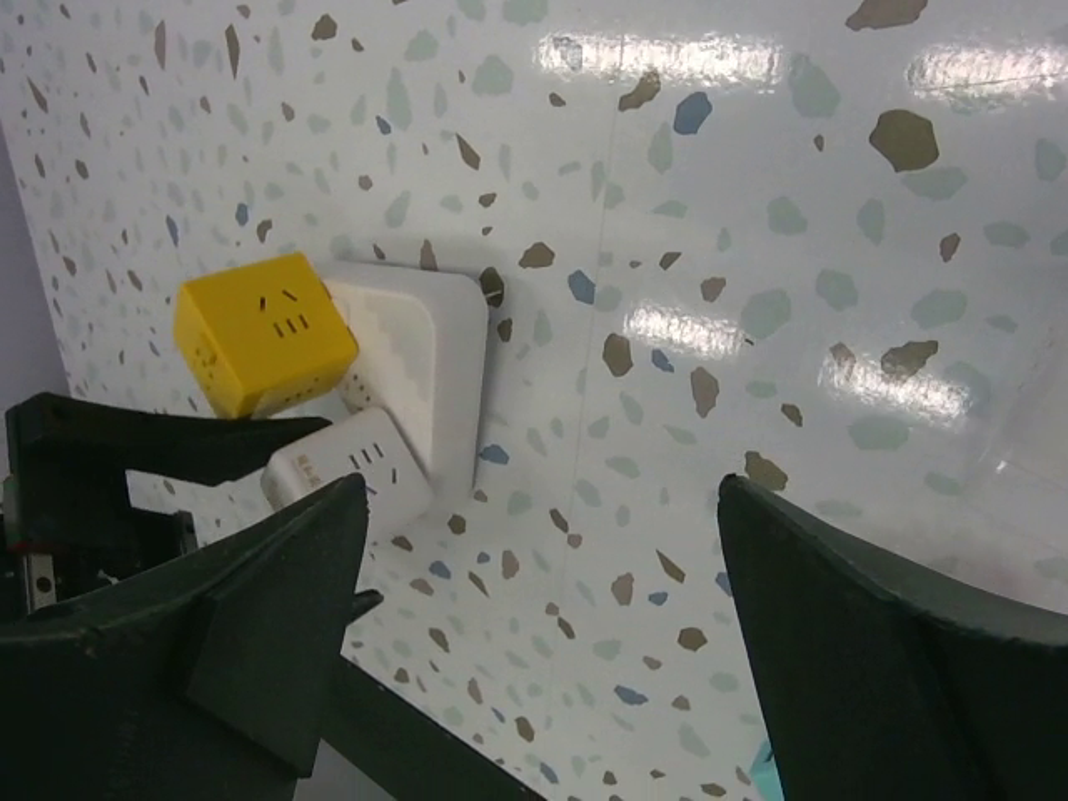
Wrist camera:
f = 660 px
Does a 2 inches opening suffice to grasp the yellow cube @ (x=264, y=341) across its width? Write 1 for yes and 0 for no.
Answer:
0
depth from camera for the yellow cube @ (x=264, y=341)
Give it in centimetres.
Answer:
Roughly 29.3 centimetres.
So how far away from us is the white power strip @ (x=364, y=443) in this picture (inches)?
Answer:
Roughly 12.1 inches.
